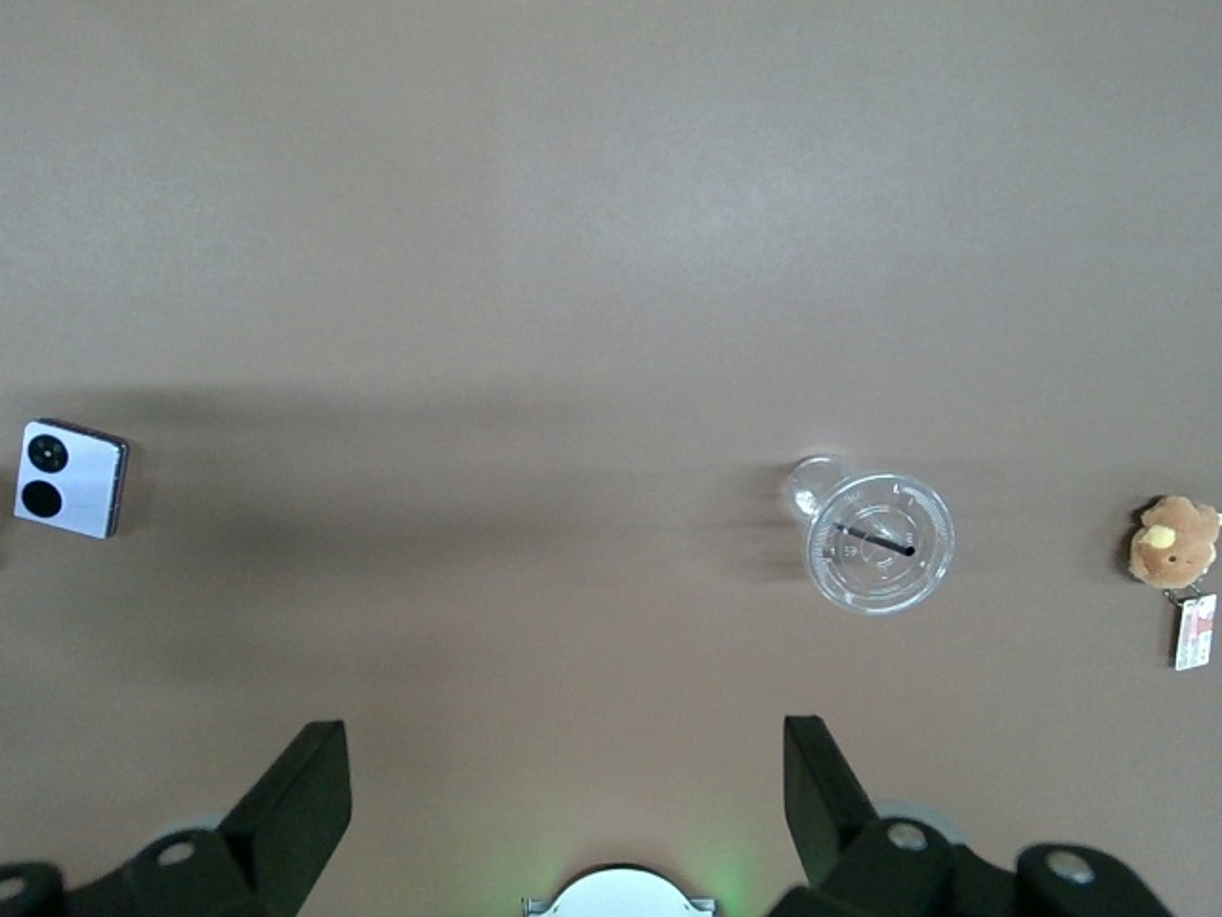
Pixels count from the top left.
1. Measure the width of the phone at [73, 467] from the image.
0.080 m
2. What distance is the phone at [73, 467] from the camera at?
0.590 m
